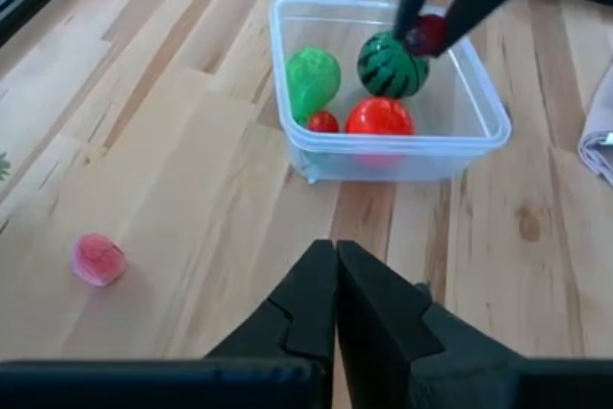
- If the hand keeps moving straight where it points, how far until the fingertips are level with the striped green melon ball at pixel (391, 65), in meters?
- 0.304 meters
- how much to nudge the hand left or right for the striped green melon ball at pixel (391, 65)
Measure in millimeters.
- 64 millimeters right
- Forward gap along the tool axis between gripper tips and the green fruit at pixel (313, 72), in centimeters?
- 28.2 centimeters
